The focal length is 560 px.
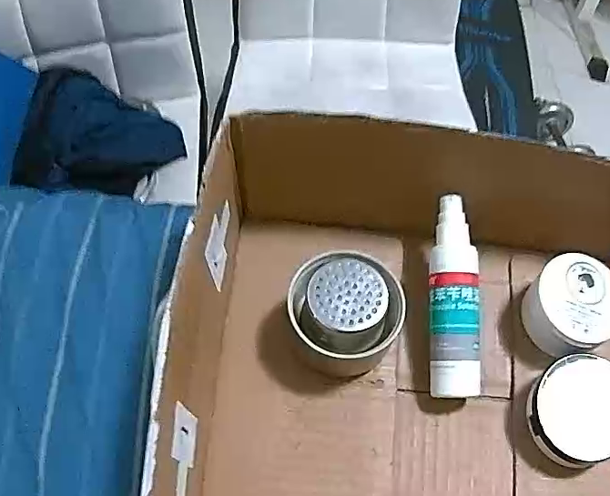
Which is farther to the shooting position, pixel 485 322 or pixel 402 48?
pixel 402 48

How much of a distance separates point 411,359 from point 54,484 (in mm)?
250

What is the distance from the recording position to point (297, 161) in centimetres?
35.7

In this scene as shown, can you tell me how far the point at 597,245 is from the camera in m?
0.384

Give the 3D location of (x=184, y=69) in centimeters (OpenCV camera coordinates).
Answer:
(-19.2, -29.2, 85.6)

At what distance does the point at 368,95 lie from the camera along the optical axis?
91.0cm

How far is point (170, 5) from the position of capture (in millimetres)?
764

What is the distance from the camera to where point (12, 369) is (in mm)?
347

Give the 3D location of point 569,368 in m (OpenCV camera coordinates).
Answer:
(0.170, 0.072, 0.325)

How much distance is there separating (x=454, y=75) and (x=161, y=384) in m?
0.852

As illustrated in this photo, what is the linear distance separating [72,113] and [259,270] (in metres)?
0.533

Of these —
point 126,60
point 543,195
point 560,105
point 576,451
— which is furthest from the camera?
point 560,105

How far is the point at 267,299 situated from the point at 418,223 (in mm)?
119

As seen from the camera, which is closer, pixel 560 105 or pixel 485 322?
pixel 485 322

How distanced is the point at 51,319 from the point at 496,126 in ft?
3.798

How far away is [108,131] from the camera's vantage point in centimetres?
77.6

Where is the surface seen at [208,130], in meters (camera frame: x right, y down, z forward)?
(-0.160, -0.198, 0.910)

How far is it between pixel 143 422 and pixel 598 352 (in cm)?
32.1

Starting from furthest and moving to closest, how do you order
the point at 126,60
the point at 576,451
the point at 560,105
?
the point at 560,105 → the point at 126,60 → the point at 576,451

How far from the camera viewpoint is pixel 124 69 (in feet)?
2.755

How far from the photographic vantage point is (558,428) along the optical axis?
30.8 cm

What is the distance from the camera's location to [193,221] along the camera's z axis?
0.939 ft
